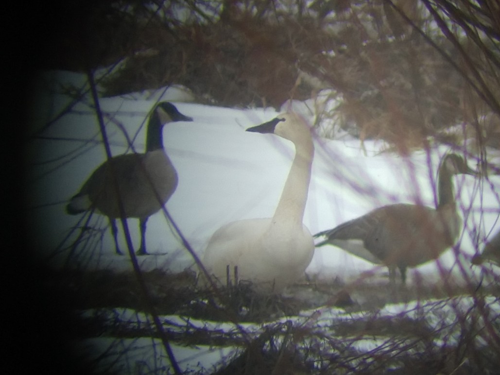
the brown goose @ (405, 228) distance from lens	232.4 cm
